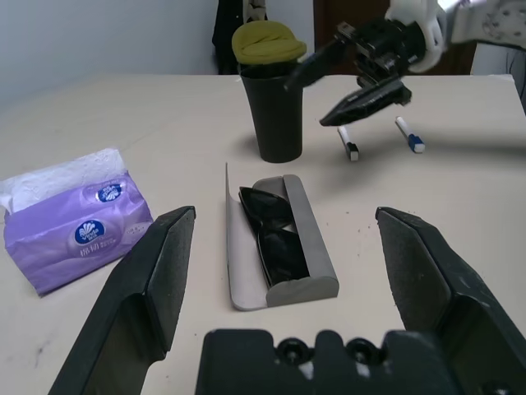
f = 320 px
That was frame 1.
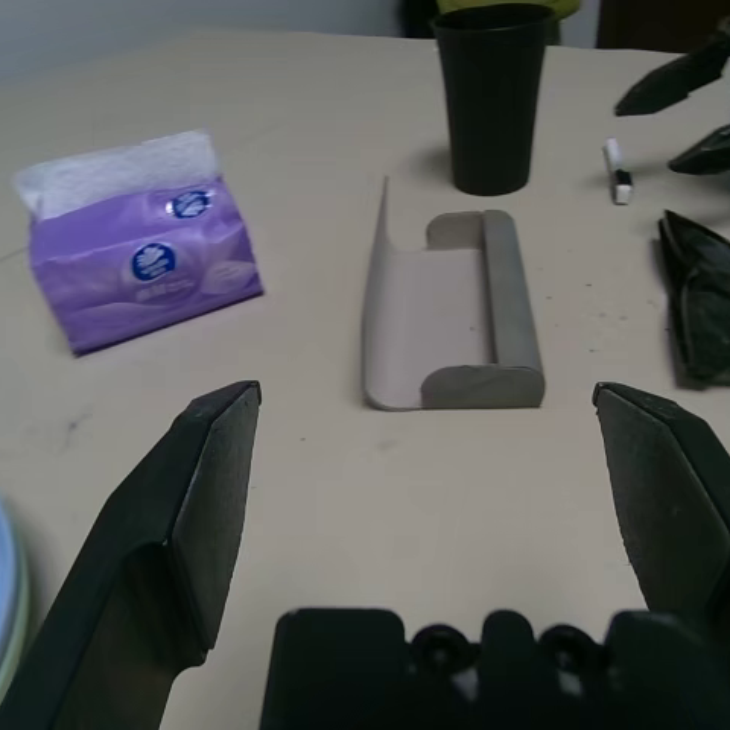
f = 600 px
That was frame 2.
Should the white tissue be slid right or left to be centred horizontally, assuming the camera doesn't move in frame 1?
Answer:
right
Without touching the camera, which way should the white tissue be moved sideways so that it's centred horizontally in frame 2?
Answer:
right
